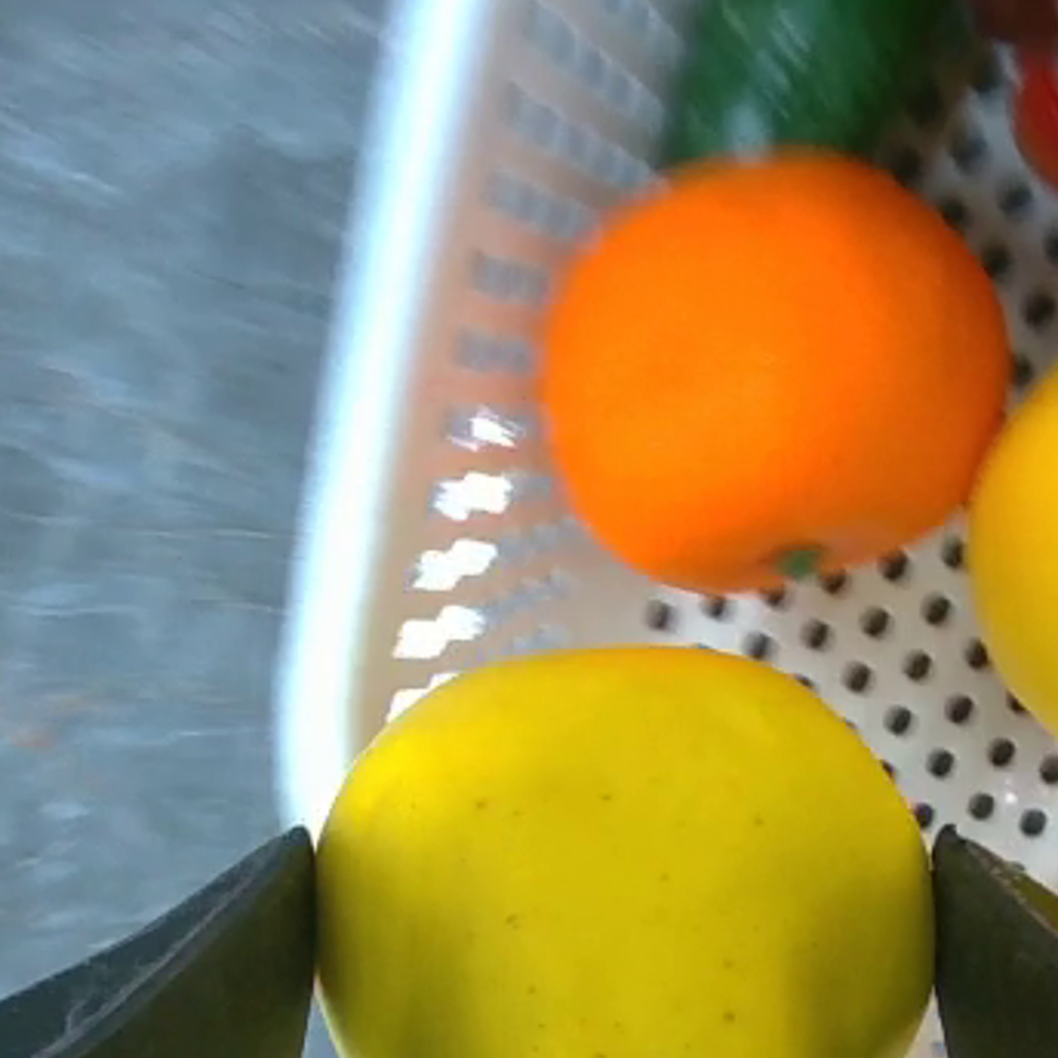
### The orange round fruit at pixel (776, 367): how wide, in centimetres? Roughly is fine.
7 cm.

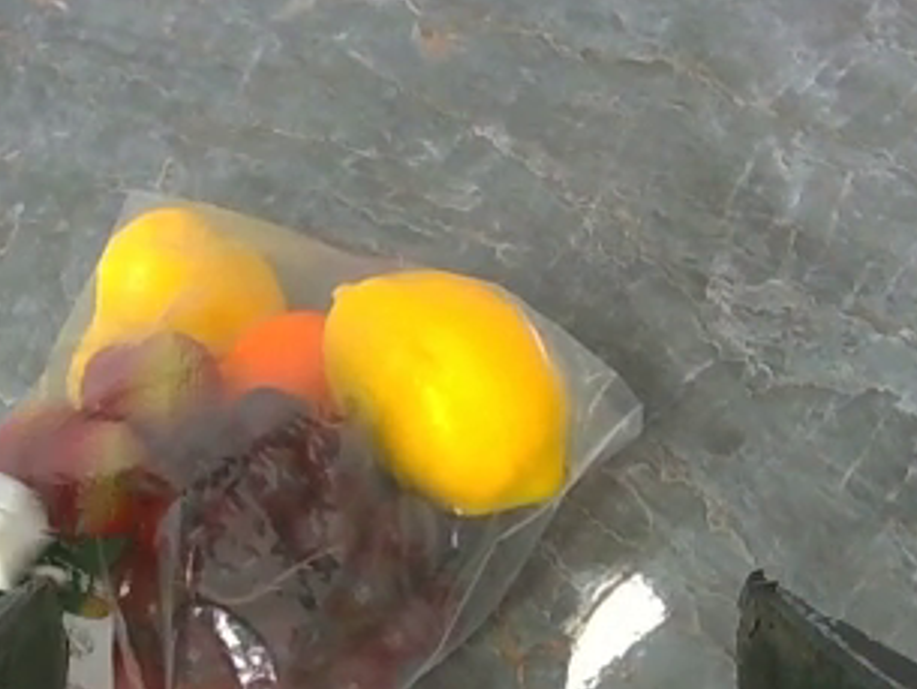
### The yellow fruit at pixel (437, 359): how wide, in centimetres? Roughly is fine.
7 cm.

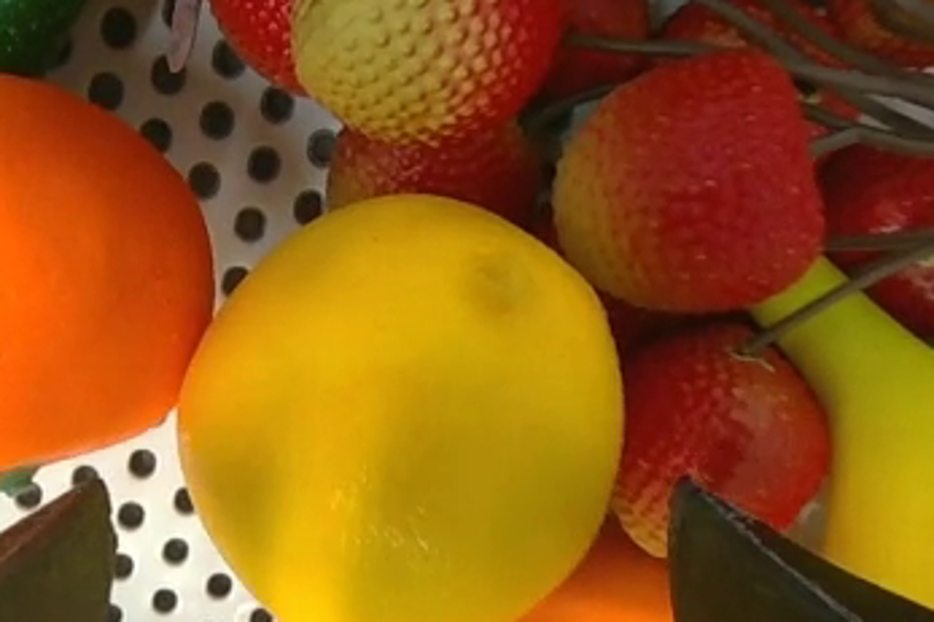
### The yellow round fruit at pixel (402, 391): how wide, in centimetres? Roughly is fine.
6 cm.

